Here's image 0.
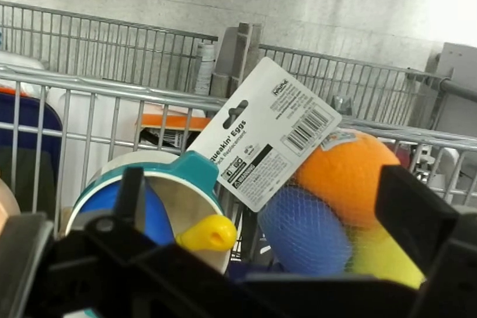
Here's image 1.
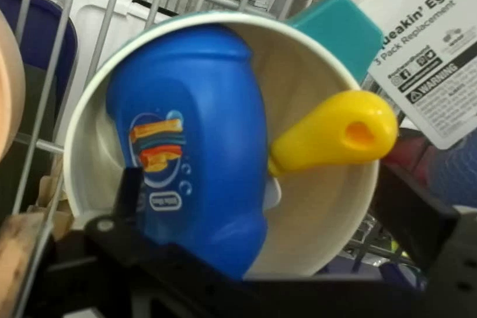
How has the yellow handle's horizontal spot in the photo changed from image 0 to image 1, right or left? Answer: right
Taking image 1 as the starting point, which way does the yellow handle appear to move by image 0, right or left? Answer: left
